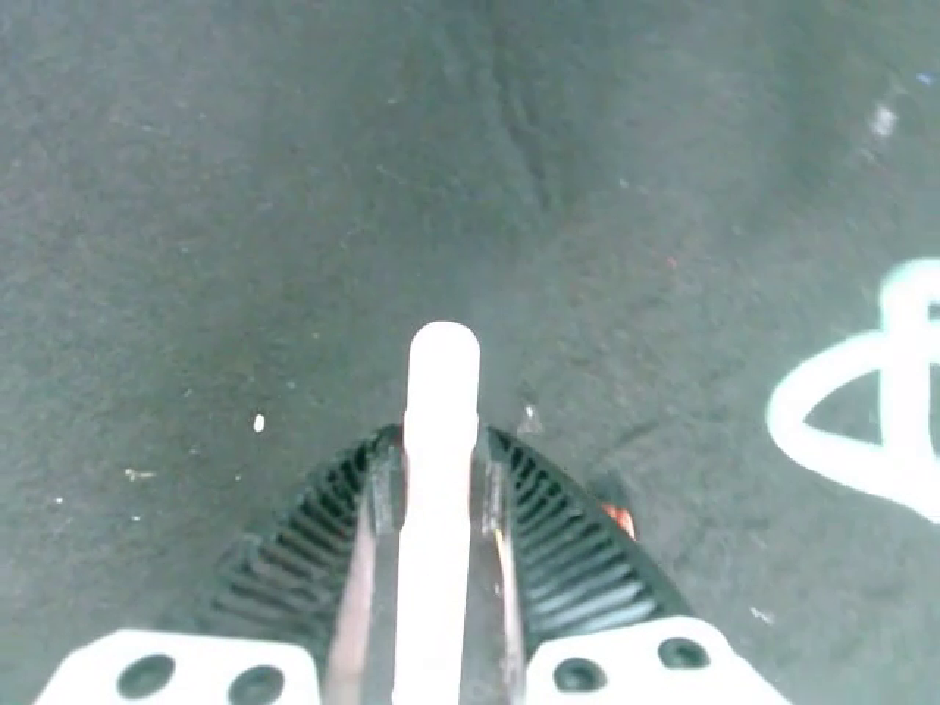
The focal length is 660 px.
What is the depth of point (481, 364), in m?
0.171
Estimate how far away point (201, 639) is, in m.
0.076
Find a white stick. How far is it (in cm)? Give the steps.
Pixel: (442, 422)
Opposite edges: (406, 512), (468, 515)
Size in pixels = √((468 − 406)² + (515 − 512)²) = 62 px
Real size ≈ 1.2 cm
Depth = focal length × real size ÷ size in pixels = 660 × 1.2 ÷ 62 = 12.8 cm
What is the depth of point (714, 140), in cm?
16.9
